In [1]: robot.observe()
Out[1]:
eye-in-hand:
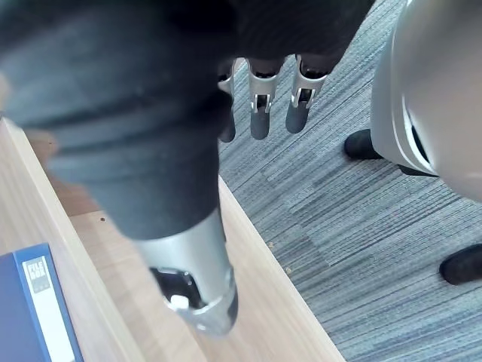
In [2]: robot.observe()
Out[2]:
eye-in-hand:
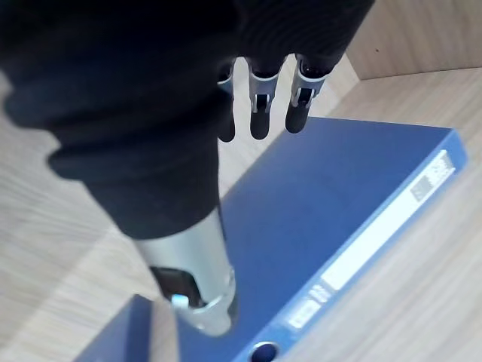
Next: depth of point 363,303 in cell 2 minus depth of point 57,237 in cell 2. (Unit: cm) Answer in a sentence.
I'd say -15.8 centimetres.
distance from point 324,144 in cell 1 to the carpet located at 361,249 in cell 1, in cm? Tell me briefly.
Estimated: 27.8 centimetres.
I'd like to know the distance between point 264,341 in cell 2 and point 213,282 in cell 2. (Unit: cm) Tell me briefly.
Around 11.7 centimetres.
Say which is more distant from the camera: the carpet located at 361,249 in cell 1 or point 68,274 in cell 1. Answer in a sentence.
The carpet located at 361,249 in cell 1 is further.
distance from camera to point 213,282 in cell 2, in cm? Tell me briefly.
Close to 11.5 centimetres.
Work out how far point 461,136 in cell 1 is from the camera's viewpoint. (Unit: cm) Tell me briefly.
About 15.6 centimetres.
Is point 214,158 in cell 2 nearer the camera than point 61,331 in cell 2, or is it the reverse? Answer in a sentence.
Point 214,158 in cell 2 is in front.
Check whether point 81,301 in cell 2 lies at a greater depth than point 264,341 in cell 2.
Yes.
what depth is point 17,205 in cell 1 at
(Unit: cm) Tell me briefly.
About 32.5 centimetres from the camera.
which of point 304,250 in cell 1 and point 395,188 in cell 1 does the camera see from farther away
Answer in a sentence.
Point 304,250 in cell 1 sits farther back.
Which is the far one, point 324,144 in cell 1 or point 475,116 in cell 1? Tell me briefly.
Point 324,144 in cell 1, by depth.
